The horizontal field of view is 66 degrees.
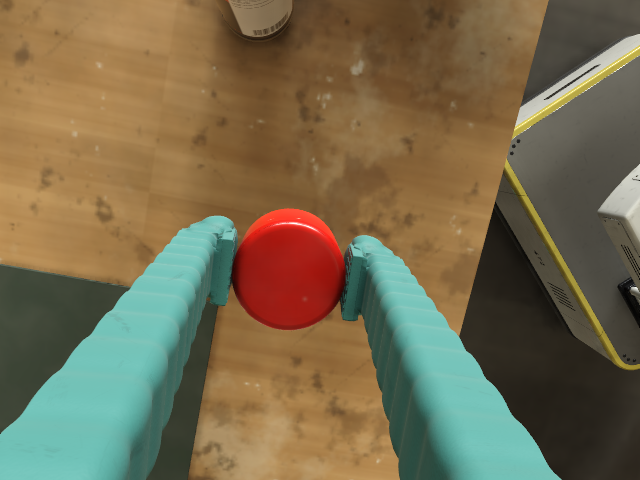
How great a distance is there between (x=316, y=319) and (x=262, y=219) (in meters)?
0.069

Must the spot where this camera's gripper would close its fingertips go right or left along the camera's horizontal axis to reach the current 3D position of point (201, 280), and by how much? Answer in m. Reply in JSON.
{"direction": "left", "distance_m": 0.032}

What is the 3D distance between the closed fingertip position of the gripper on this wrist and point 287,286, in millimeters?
29

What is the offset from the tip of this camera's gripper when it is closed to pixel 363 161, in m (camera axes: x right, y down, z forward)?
(0.060, -0.091, 0.170)

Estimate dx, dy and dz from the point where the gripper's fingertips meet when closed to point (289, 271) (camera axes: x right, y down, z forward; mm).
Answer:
(2, 1, -29)

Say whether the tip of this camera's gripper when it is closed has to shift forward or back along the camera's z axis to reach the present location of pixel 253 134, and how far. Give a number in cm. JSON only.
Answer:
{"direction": "forward", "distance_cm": 16.0}

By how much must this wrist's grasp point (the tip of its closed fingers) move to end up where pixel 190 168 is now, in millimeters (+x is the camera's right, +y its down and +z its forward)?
(-103, -83, 163)

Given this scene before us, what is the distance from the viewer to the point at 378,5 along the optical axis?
17.62 inches

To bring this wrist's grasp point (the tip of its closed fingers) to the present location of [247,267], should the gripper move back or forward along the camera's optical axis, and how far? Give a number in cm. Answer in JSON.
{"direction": "back", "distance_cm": 3.1}

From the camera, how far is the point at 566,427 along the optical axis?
4.949 feet

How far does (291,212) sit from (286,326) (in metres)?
0.069

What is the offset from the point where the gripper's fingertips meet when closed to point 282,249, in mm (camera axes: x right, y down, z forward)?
(-2, -11, -31)

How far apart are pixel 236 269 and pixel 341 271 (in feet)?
0.190

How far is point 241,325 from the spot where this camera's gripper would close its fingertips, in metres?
0.214

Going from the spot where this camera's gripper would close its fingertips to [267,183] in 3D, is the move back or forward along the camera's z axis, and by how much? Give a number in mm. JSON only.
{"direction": "forward", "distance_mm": 169}

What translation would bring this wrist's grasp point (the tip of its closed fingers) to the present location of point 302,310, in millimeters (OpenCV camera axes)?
(9, 23, -24)

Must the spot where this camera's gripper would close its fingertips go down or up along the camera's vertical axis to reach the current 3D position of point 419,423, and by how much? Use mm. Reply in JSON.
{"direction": "down", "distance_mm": 29}

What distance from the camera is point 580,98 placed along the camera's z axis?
1049 mm

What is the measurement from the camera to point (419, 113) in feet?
1.532

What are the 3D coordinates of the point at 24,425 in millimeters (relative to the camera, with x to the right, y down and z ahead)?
(-52, 33, 87)
